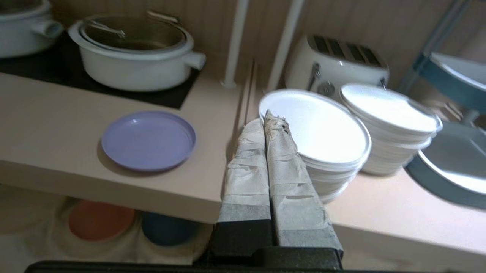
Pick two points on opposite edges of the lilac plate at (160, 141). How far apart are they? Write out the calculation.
True size ~ 19.2 cm
Opposite edges: (101, 141), (195, 141)
Size in the image = 195 - 101 = 94 px
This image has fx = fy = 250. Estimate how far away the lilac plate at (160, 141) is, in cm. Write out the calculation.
Depth = focal length * true size / size in the image = 250 * 19.2 / 94 = 51.1 cm
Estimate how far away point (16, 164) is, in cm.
45.0
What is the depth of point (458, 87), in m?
0.636
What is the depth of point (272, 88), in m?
0.809
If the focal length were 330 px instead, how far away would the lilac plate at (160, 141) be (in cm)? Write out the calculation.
Depth = focal length * true size / size in the image = 330 * 19.2 / 94 = 67.4 cm
